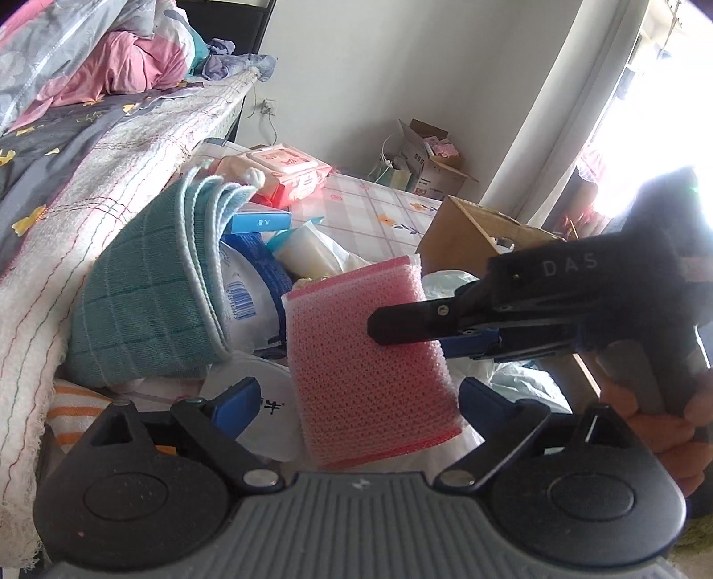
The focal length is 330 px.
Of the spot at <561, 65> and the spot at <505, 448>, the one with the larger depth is the spot at <561, 65>.
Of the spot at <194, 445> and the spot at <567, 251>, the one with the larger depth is the spot at <567, 251>.
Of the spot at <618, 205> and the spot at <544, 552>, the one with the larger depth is the spot at <618, 205>.
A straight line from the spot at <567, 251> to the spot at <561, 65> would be 1870mm long.
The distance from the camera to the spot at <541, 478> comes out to 55mm.
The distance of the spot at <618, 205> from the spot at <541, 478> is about 2958mm.
